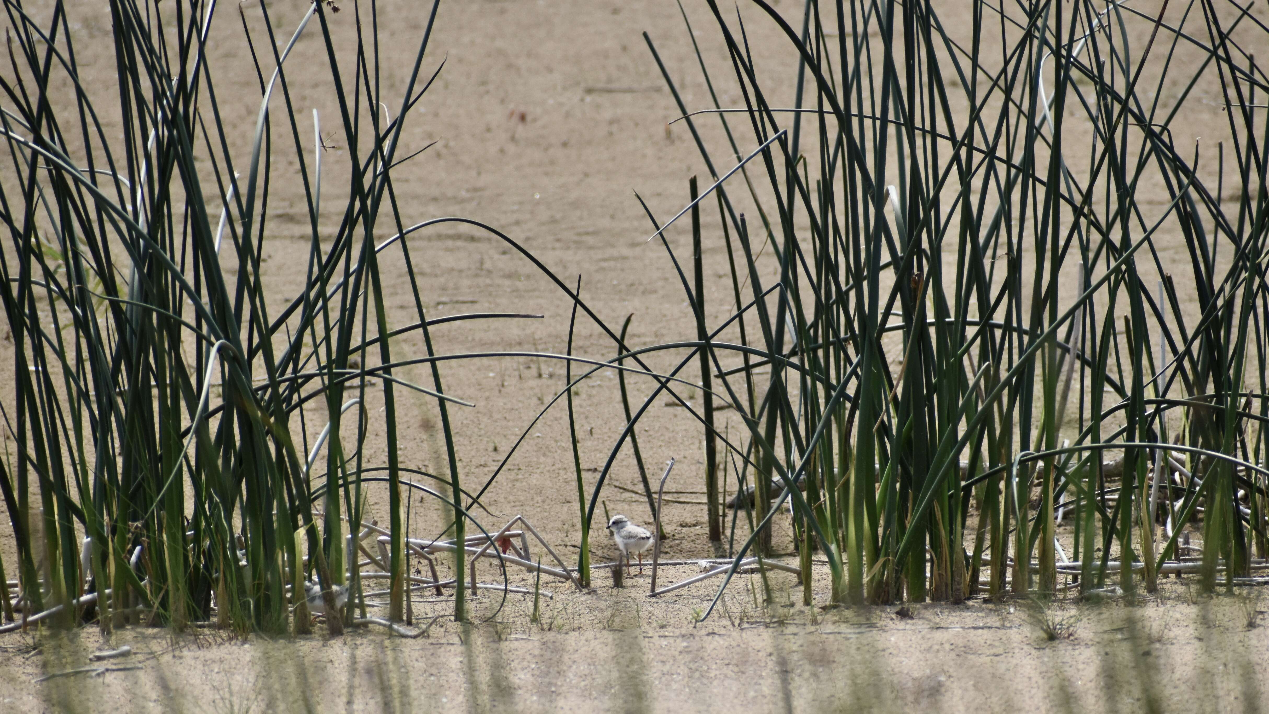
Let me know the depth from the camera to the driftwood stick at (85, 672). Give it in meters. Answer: about 2.209 meters
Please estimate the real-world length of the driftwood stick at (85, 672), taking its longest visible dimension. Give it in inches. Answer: about 5.7 inches
